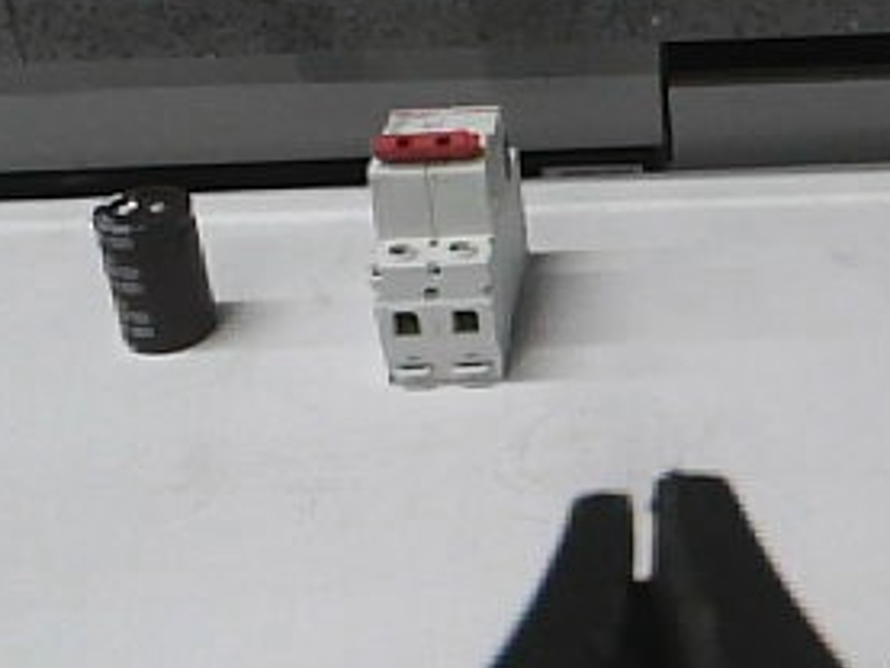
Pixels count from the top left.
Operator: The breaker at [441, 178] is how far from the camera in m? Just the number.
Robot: 0.460
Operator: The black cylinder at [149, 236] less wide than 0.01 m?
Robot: no
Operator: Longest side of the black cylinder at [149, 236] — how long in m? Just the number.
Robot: 0.052
